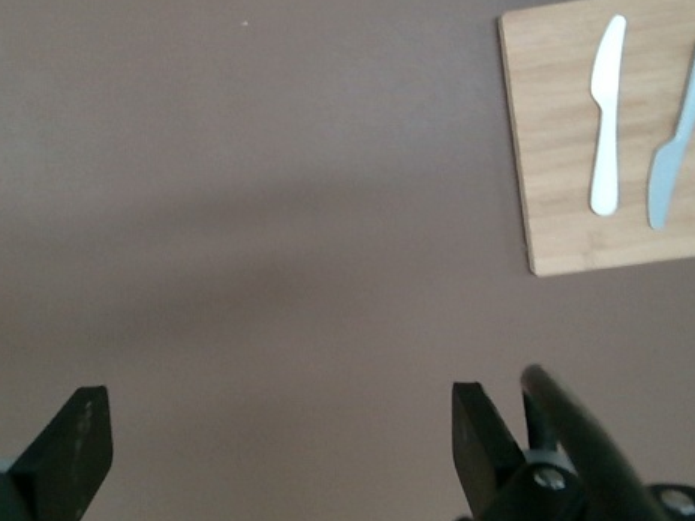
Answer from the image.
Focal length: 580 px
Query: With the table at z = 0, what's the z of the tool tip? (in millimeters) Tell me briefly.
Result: I'd estimate 383 mm.
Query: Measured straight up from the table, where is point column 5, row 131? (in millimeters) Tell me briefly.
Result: It's 0 mm up.
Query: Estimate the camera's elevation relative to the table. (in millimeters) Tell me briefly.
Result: It's 540 mm up.
